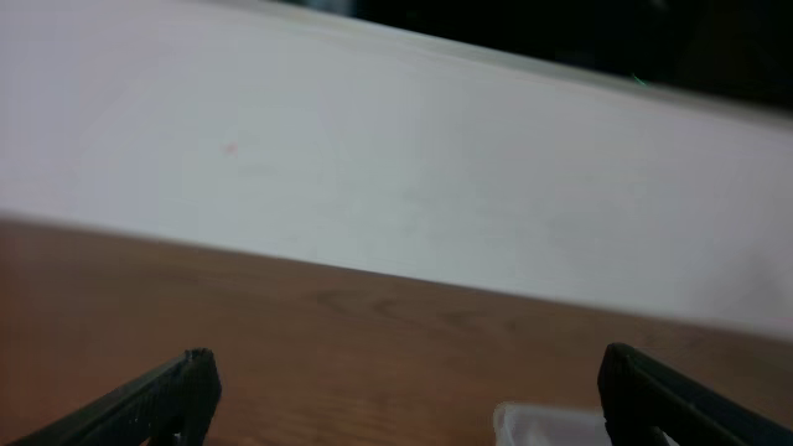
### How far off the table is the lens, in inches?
about 12.8 in

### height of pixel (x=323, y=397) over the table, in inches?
about 0.0 in

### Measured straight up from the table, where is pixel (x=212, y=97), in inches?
about 9.5 in

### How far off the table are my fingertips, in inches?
about 10.3 in

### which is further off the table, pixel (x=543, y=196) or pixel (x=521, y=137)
pixel (x=521, y=137)

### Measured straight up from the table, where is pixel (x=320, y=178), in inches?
about 5.8 in

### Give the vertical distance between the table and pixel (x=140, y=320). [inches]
about 0.0 in

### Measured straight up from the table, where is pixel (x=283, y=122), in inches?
about 8.8 in

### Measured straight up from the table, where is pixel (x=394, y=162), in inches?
about 7.6 in

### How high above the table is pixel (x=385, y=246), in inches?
about 2.0 in

